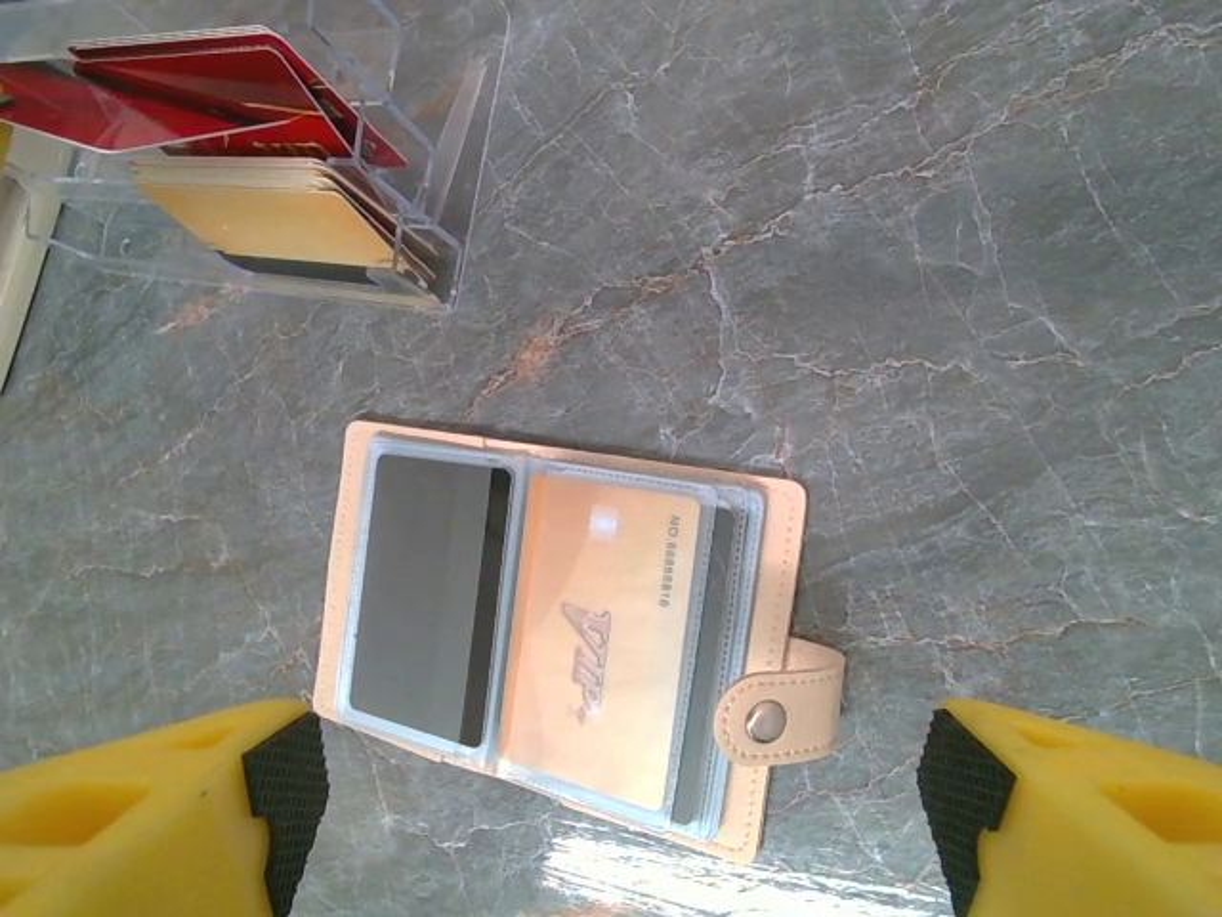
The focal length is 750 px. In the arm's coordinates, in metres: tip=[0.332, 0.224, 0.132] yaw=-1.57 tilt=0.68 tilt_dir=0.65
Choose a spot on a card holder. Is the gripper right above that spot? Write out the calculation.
Card holder: at (554, 640)
Spot straight below the gripper: (814, 613)
Gap right in the image: about -0.073 m
Gap up in the image: about -0.011 m
Image right, in the arm's axes = (cos(yaw), sin(yaw)) = (cos(-1.57), sin(-1.57)) = (0.001, -1.000)
Image up, in the arm's axes = (-sin(yaw), cos(yaw)) = (1.000, 0.001)
Move = gap right * image right + gap up * image up = -0.073 * (0.001, -1.000) + (-0.011) * (1.000, 0.001) = (-0.011, 0.073) m
New position = tip + move = (0.332, 0.224) + (-0.011, 0.073) = (0.321, 0.297) m
Length of the move = sqrt((-0.011)^2 + 0.073^2) = 0.074 m
Lined up (within 0.02 m)? 0.074 >= 0.02, so no
